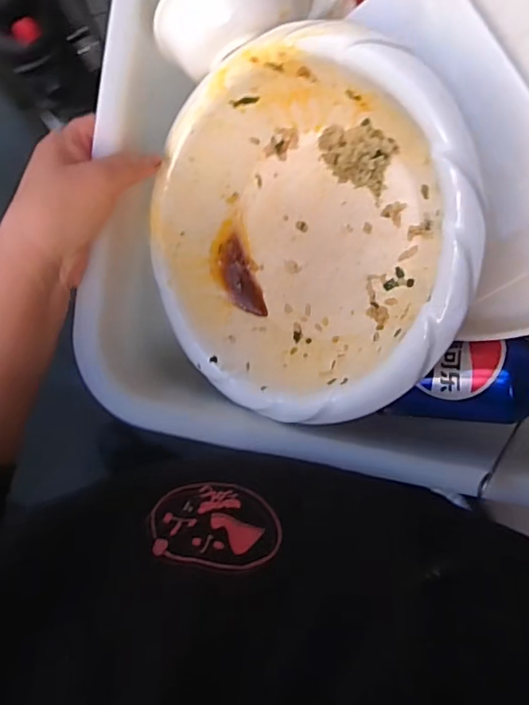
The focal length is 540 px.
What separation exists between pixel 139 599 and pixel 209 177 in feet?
1.454

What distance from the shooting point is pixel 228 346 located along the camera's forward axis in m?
0.407

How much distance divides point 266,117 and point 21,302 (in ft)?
0.678

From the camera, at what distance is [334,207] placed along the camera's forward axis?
373 millimetres

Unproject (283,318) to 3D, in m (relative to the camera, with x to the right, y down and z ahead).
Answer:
(0.015, -0.026, 0.412)

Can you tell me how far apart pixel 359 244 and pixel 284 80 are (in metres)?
0.115

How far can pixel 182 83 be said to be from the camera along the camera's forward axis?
15.64 inches

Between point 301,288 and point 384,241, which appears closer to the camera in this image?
point 384,241

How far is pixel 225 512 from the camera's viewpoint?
27.2 centimetres

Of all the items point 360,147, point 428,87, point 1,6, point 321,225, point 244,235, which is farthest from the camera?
point 1,6

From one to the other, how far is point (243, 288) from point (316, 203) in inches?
3.47

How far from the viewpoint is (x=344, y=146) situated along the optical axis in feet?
1.155

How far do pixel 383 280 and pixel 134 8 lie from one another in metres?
0.244

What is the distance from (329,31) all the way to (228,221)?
0.523 feet

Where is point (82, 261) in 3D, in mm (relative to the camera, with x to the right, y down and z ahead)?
(-119, -60, 349)

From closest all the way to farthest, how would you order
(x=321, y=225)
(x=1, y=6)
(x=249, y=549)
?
(x=249, y=549) → (x=321, y=225) → (x=1, y=6)

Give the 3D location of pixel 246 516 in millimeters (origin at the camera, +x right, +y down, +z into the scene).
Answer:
(-9, 83, 273)

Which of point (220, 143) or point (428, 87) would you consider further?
point (220, 143)

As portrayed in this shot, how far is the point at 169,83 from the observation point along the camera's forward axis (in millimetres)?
393

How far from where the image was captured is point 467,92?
34.7cm

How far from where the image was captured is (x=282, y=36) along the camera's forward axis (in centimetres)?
31.5

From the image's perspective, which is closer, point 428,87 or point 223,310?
point 428,87

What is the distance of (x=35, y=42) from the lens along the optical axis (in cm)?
100.8
